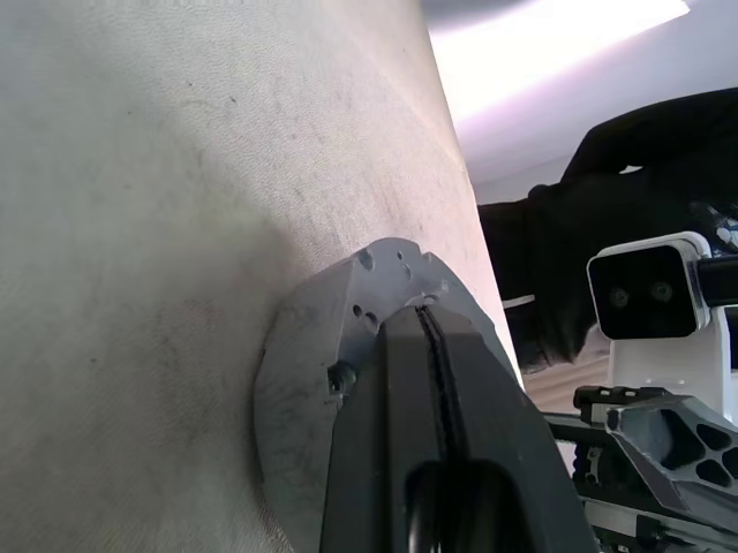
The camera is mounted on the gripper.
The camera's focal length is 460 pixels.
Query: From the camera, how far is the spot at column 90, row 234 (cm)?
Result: 8.0
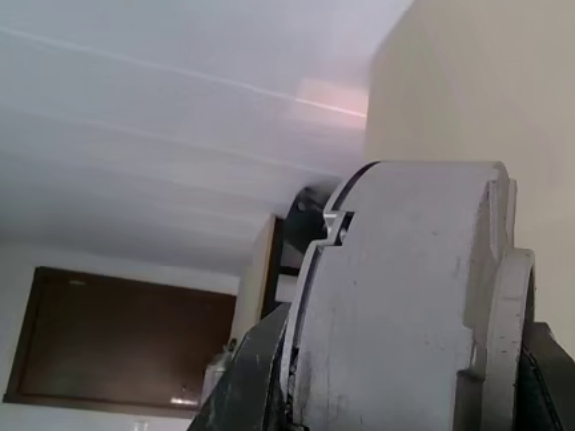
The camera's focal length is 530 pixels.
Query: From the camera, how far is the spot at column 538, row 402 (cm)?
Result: 6.4
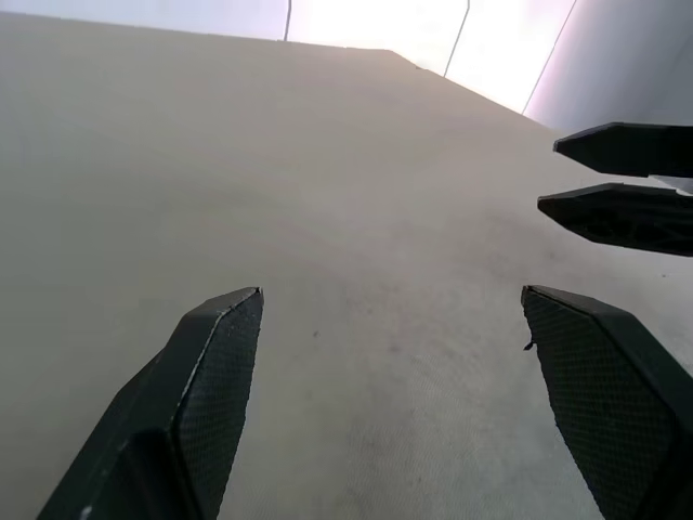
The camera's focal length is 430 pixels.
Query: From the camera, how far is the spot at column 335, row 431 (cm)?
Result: 13.9
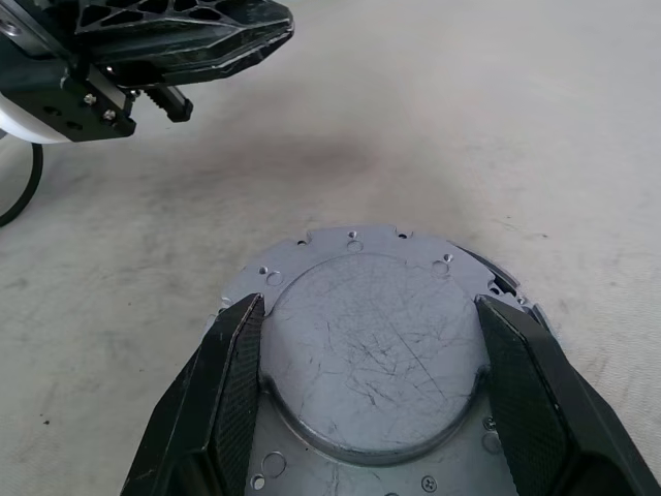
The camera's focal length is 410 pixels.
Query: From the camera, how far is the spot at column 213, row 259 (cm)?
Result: 18.3
